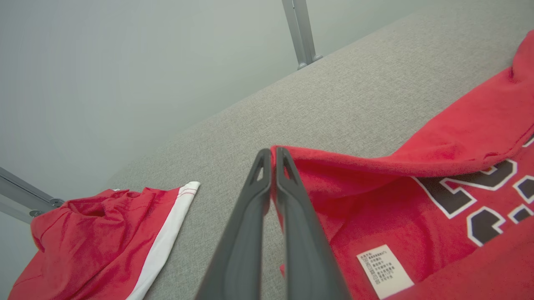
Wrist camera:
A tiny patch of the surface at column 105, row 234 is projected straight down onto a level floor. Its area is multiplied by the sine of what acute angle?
22°
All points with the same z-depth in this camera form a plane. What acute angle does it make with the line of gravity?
40°
